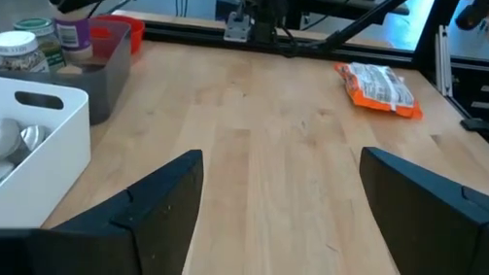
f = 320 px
1. For alignment with the white bin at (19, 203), is a rightward move of the end effector required?
A. No B. Yes
A.
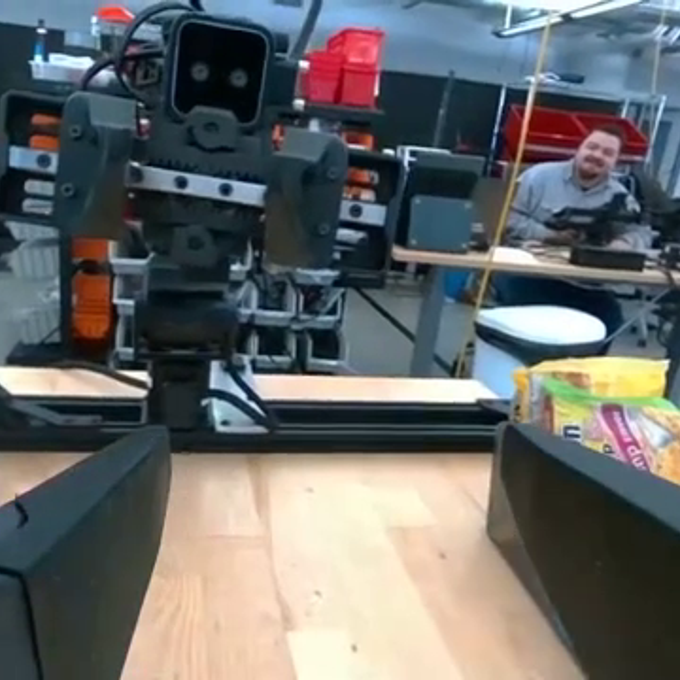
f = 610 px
2. For alignment with the food packet at (639, 431), is a rightward move of the end effector required?
A. Yes B. No
A.
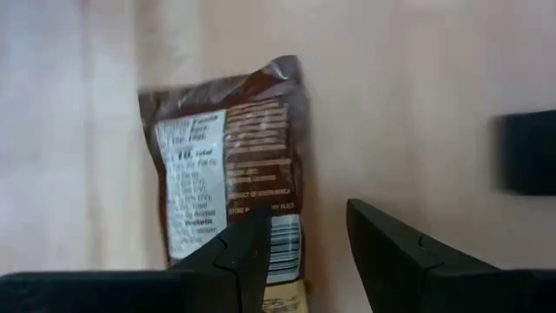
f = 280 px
3. For alignment with the brown packet, is a rightward move of the end effector required?
A. No B. Yes
A.
